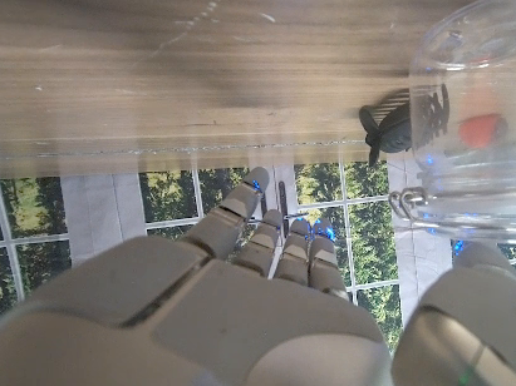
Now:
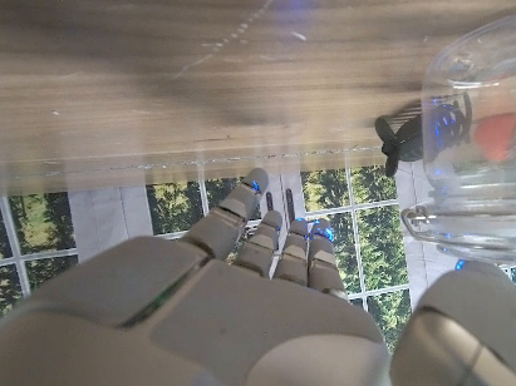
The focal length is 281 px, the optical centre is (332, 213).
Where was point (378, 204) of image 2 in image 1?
[370, 199]
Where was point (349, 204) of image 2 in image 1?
[341, 199]
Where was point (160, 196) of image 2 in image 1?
[152, 184]
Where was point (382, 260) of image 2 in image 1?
[373, 254]
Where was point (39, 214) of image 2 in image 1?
[31, 199]
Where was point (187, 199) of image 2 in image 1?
[180, 188]
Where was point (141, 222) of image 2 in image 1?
[133, 210]
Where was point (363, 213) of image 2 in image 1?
[355, 208]
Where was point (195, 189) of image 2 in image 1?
[188, 178]
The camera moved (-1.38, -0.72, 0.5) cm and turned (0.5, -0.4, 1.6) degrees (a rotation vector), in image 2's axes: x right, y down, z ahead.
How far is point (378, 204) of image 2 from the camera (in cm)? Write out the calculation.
In image 1: (370, 199)
Lens distortion: small
Without the rotation = (370, 199) rotated by (-0.5, 0.4, -1.6) degrees = (372, 200)
Parallax in x = 372 - 378 = -6 px, too small to triangulate
Depth: about 67.5 cm
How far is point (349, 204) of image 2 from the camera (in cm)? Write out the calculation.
In image 1: (341, 199)
Lens distortion: small
Without the rotation = (341, 199) rotated by (-0.5, 0.4, -1.6) degrees = (343, 201)
Parallax in x = 343 - 349 = -6 px, too small to triangulate
Depth: about 66.4 cm
